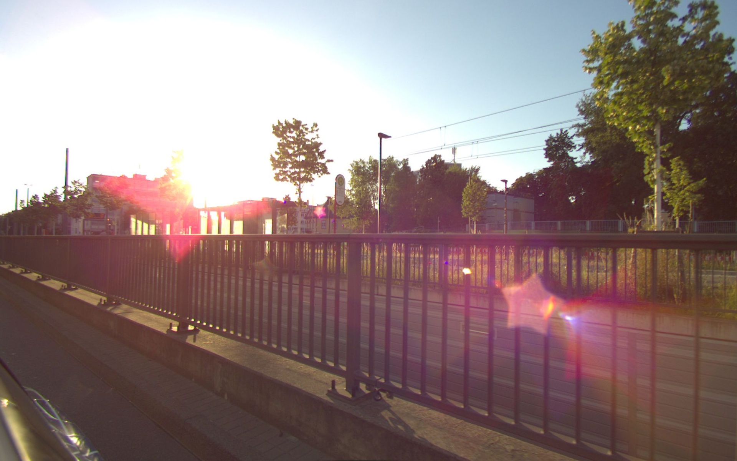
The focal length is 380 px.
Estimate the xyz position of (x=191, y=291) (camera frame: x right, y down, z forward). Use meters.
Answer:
(-6.66, 2.37, 14.93)

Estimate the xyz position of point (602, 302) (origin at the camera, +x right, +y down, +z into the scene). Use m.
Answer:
(4.03, 1.20, 6.45)

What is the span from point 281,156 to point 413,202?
2561 inches

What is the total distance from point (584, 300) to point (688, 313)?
1.35m

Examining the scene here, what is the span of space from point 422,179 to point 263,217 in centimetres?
6038

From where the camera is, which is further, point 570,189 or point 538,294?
point 570,189

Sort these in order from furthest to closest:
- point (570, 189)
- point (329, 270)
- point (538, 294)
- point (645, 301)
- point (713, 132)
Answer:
point (570, 189) > point (713, 132) > point (329, 270) > point (538, 294) > point (645, 301)

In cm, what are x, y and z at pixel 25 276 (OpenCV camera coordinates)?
(-857, 116, 972)

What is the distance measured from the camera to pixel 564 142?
69195 mm

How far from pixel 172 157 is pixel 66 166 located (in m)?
26.6

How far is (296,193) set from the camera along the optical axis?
1360cm

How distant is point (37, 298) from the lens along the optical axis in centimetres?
815

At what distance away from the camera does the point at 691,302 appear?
6.21 metres

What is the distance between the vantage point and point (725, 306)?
19.7ft

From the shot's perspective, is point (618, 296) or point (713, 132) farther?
point (713, 132)

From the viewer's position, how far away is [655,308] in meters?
6.14

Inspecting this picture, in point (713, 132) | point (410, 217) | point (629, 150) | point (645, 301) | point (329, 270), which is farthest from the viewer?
point (410, 217)

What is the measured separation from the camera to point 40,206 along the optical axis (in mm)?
39188

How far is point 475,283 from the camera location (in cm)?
826

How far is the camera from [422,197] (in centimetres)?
7505

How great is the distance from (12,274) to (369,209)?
22.8 m

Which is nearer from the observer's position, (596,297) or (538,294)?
(596,297)

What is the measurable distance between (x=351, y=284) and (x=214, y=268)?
22.1 feet
